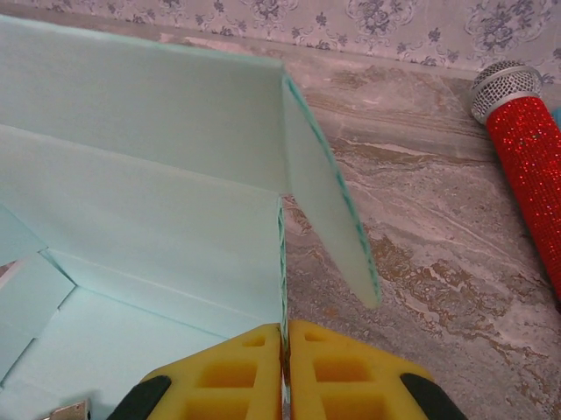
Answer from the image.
What's farther from the viewpoint: the box at pixel (149, 175) or point (504, 101)? -> point (504, 101)
What's farther from the viewpoint: point (472, 31) or point (540, 381)? -> point (472, 31)
What's farther from the viewpoint: point (208, 101) or point (36, 363)? -> point (36, 363)
What's farther from the viewpoint: point (306, 55) or point (232, 80)? -> point (306, 55)
Taking depth into account, what's the distance between point (540, 381) and point (36, 363)? Answer in inches. Digits only. -> 11.1
Find the real distance, not the image one, between the box at pixel (149, 175) and point (504, 101). Answer in inches. Digits only. -> 10.4
